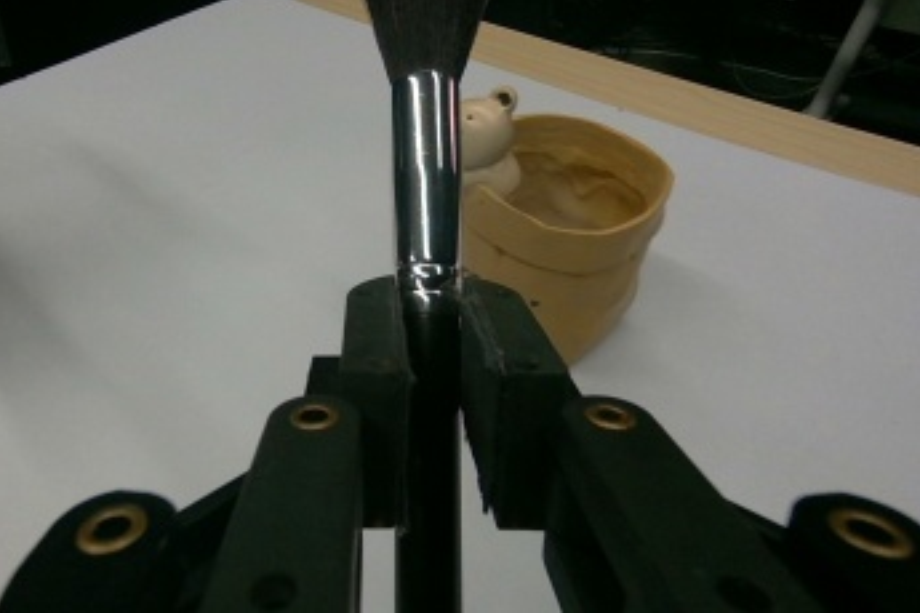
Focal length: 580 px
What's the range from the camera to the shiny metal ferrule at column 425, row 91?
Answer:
I'd estimate 8.9 cm.
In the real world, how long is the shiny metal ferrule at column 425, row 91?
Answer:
Maybe 3.7 cm.
